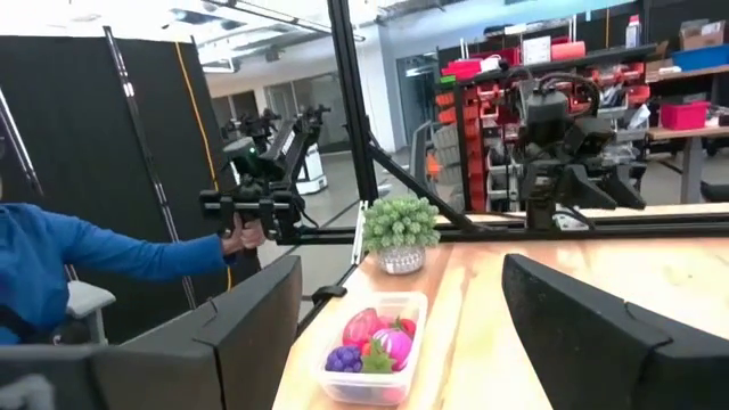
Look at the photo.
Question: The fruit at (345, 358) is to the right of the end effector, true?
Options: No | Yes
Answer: No

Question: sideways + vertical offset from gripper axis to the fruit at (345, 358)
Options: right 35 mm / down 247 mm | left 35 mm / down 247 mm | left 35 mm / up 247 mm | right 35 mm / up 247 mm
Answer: left 35 mm / down 247 mm

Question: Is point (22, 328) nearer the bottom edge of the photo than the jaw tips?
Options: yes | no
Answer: yes

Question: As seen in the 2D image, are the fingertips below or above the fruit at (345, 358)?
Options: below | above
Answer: above

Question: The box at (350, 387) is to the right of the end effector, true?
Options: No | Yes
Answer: No

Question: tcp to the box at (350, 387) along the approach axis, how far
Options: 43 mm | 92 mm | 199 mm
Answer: 199 mm

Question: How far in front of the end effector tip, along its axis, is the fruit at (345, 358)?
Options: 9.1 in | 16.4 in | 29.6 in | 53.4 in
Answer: 9.1 in

